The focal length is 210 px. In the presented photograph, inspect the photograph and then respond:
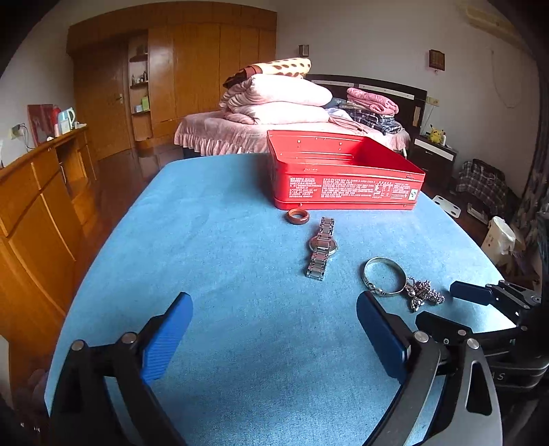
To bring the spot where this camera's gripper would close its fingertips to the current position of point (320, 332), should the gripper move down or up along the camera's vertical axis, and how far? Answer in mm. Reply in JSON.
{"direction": "down", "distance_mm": 43}

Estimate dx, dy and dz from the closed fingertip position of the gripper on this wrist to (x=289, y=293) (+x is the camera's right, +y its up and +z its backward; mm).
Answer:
(14, -18, -50)

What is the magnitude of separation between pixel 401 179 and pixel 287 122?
107.5 cm

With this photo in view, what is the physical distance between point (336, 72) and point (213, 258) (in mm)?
3280

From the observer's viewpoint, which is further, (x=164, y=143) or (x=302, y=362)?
(x=164, y=143)

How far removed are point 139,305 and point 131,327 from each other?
0.024 metres

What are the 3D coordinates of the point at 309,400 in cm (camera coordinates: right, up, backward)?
(2.3, -11.1, -10.7)

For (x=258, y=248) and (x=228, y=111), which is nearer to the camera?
(x=258, y=248)

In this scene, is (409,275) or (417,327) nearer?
(417,327)

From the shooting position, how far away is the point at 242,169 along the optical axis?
405mm

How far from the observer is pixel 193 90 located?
8.374ft

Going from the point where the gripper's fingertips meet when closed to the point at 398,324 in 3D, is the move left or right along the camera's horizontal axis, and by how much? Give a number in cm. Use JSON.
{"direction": "right", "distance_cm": 5.3}

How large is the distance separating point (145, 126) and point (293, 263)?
357.0 cm

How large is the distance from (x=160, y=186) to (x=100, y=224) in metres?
1.282

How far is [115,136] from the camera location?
8.237 ft

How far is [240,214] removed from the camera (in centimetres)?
27.8

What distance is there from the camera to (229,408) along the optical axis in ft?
0.330

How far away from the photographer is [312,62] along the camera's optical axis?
2.467m

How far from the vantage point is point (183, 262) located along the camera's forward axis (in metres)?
0.205

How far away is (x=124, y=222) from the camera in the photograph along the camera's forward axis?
0.258m

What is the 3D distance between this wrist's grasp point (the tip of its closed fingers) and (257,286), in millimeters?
60

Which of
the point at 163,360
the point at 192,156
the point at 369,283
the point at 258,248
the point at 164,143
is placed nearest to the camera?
the point at 163,360

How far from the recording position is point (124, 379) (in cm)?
4.2

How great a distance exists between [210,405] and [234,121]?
1.378 metres

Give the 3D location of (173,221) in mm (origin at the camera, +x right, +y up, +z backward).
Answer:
(-137, 16, -263)

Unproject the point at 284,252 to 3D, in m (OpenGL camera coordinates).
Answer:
(0.010, -0.020, -0.223)

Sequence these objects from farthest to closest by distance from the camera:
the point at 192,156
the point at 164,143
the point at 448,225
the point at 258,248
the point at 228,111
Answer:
the point at 164,143, the point at 192,156, the point at 228,111, the point at 448,225, the point at 258,248
